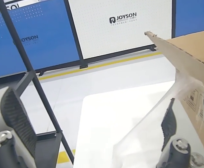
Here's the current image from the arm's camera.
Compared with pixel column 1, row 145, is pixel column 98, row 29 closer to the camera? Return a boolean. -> false
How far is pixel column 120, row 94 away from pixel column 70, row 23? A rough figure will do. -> 6 ft
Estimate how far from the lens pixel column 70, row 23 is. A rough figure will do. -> 7 ft
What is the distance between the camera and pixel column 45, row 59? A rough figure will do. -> 8 ft
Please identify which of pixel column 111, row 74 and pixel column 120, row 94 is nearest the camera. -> pixel column 120, row 94
